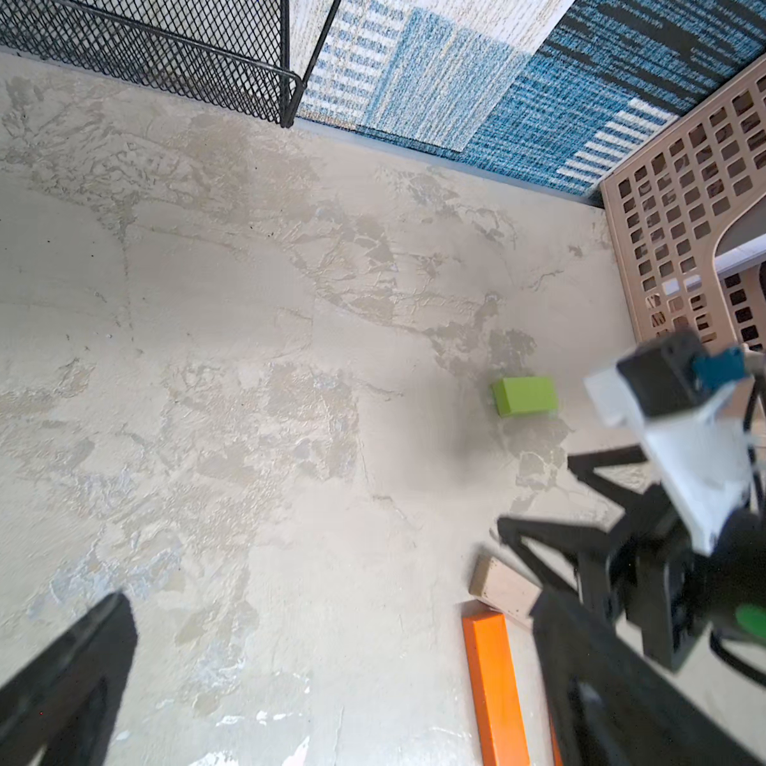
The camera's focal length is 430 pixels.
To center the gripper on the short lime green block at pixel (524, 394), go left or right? I'm going with right.
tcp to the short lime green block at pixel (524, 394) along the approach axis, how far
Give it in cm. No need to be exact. Approximately 27 cm.
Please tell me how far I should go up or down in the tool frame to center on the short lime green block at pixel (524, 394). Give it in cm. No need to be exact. It's 10 cm down.
